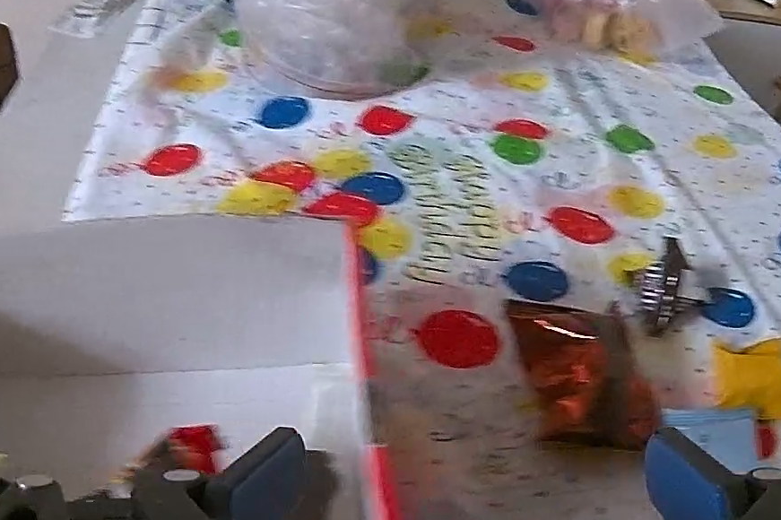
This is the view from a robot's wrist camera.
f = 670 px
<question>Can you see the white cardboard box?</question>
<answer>Yes.</answer>
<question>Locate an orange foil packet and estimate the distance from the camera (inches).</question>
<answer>(578, 388), 13.4 inches</answer>
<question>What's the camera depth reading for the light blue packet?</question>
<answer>About 14.0 inches.</answer>
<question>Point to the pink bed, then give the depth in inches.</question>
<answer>Not found.</answer>
